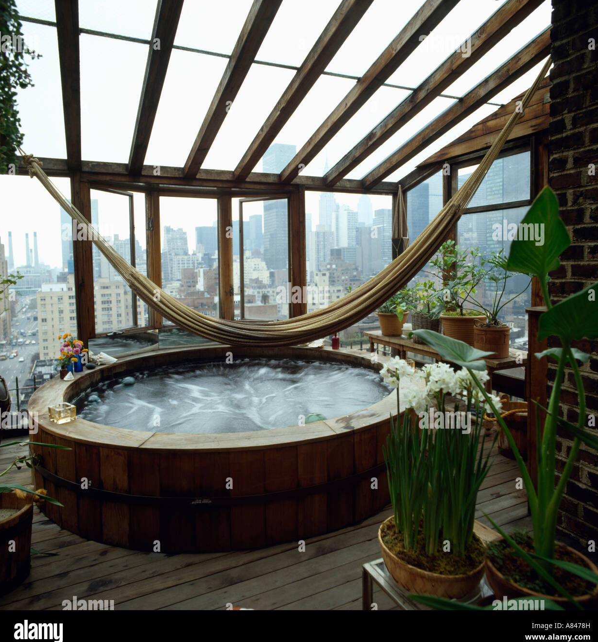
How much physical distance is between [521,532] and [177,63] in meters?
3.21

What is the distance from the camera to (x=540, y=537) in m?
0.94

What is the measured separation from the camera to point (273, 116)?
3612 millimetres

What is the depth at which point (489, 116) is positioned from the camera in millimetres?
3917

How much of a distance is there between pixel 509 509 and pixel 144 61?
3350 mm

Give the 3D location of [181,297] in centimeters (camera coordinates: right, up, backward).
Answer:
(-129, 26, -501)

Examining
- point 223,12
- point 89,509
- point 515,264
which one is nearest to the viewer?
point 515,264

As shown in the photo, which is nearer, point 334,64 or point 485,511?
point 485,511

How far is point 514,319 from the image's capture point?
368cm

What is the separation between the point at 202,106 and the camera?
3.47 metres

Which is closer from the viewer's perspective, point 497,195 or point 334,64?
point 334,64

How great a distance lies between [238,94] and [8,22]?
7.25ft

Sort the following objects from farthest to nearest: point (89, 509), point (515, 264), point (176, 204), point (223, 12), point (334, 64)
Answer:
point (176, 204) → point (334, 64) → point (223, 12) → point (89, 509) → point (515, 264)

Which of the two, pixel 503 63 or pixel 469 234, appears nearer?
pixel 503 63

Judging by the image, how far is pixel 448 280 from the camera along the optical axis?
3854 millimetres

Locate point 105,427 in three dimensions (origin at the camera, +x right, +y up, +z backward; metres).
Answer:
(-0.90, -0.49, -2.12)

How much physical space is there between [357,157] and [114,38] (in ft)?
7.71

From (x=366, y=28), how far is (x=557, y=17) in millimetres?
1495

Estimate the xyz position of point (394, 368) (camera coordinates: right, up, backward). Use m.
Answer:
(0.24, -0.12, -1.12)

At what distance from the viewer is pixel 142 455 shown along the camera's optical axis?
186 centimetres

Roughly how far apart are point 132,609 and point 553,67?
2.51 meters

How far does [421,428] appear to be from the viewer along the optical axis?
1070mm

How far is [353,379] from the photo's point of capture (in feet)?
12.0
